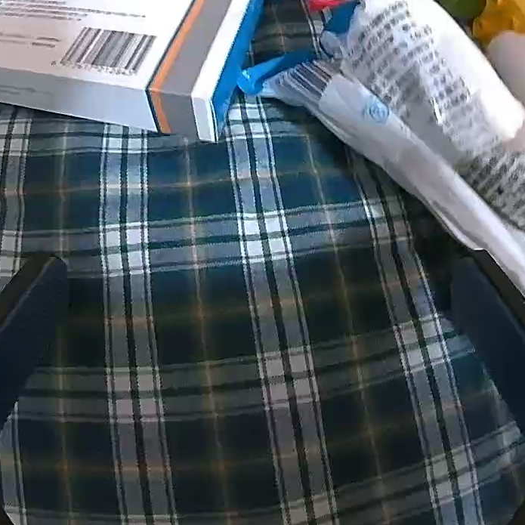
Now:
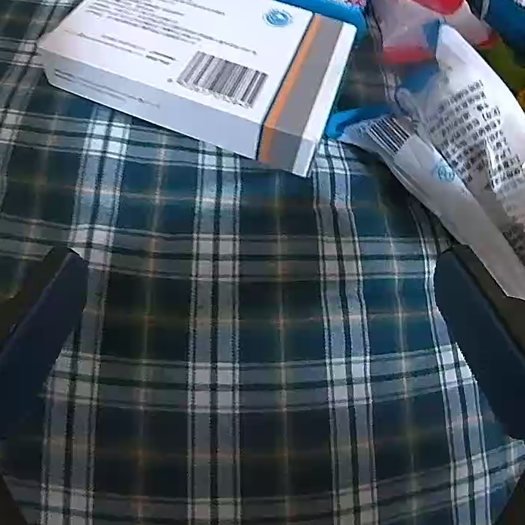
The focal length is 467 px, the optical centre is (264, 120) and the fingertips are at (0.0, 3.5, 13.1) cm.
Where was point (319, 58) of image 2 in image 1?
[215, 9]
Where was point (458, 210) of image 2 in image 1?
[404, 156]
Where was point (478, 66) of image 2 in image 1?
out of view
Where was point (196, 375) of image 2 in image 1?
[115, 381]
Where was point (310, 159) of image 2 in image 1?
[220, 123]
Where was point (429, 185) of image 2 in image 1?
[363, 129]
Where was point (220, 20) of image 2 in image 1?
out of view
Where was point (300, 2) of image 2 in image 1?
out of view
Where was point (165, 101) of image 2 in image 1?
[53, 86]
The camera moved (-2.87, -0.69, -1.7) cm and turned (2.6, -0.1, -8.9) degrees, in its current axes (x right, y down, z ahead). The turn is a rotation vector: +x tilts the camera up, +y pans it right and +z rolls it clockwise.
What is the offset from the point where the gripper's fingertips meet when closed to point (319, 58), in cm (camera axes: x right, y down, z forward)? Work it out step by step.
Same point in image 1: (215, 9)
Lens distortion: small
Corrected for the turn = (215, 9) rotated by (-2.6, 0.1, 8.9) degrees = (232, 25)
Shift in x = 232 - 319 = -87 px
Pixels from centre = 232 - 264 = -32 px
Depth = (focal length × move right - pixels from centre × move ahead) / shift = (467 × (-2.87) - (-32) × (-1.7)) / (-87) = (-1340.29 - 54.4) / (-87) = -1394.69 / (-87) = 16.0 cm
Right of the camera = (x - centre x) × depth / focal length = (319 - 264) × 16.0 / 467 = 1.9 cm
Down from the camera = (y - centre y) × depth / focal length = (58 - 120) × 16.0 / 467 = -2.1 cm
Offset = (right, down, depth) - fingertips = (1.9, -2.1, 16.0) - (0.0, 3.5, 13.1) = (1.9, -5.6, 2.9) cm
Between the fingers? no
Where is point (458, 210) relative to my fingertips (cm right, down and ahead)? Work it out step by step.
Same point in image 1: (404, 156)
Lens distortion: too large to triangulate
Estimated depth ≈ 13.8 cm
Right of the camera ≈ 6.2 cm
Down from the camera ≈ 2.9 cm
Offset = (right, down, depth) - fingertips = (6.2, 2.9, 13.8) - (0.0, 3.5, 13.1) = (6.2, -0.6, 0.7) cm
Between the fingers? no
